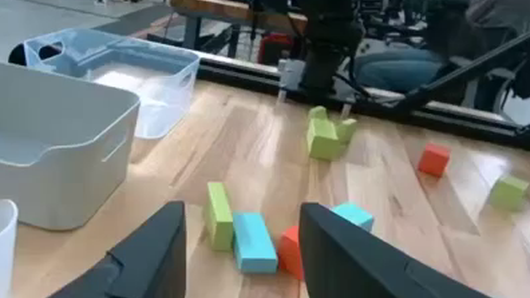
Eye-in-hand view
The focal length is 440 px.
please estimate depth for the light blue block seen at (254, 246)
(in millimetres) 344 millimetres
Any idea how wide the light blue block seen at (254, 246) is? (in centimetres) 3.1 centimetres
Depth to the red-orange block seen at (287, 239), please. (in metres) 0.339 metres
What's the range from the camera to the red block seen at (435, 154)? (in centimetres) 54.7 centimetres
